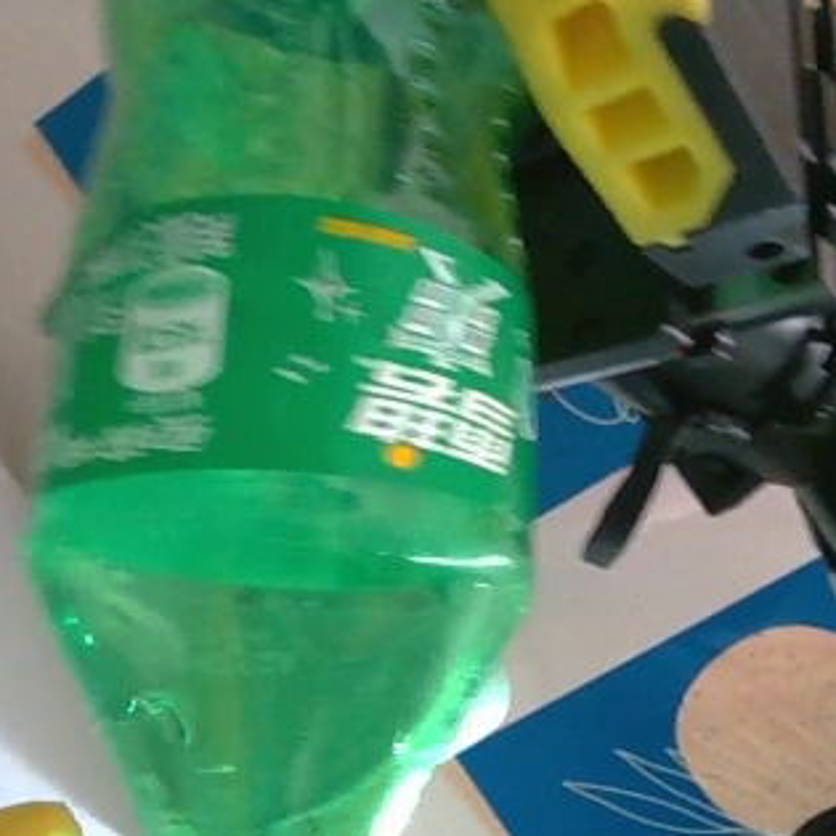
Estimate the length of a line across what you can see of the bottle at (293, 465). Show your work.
Physical size: about 5.4 cm
Endpoints: (40, 461), (530, 470)
Apparent size = sqrt((530 - 40)^2 + (470 - 461)^2) = 490 px
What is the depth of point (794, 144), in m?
0.145
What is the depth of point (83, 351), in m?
0.113
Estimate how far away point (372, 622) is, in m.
0.108
